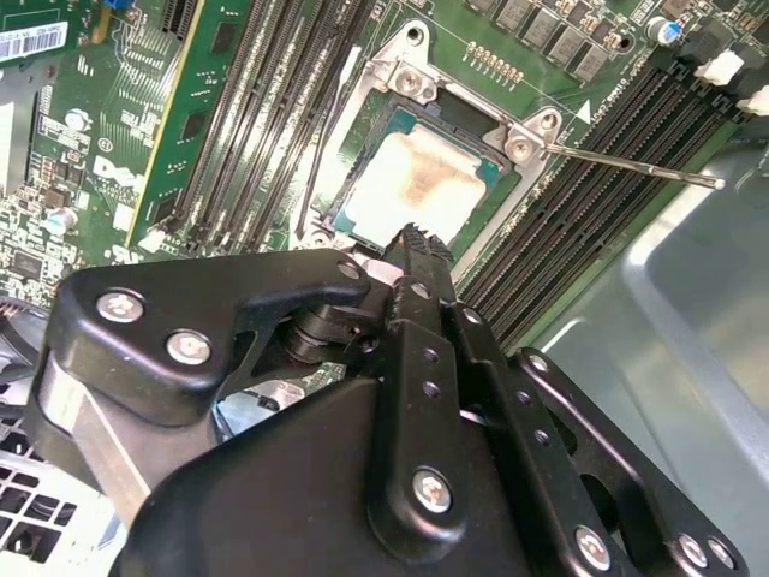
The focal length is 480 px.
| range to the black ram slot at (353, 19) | 0.15 metres |
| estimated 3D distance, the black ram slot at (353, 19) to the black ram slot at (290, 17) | 0.02 metres |
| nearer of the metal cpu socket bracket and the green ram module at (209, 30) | The green ram module |
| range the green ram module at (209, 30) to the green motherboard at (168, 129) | 0.03 metres |
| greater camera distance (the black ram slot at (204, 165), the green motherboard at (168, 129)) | The black ram slot |
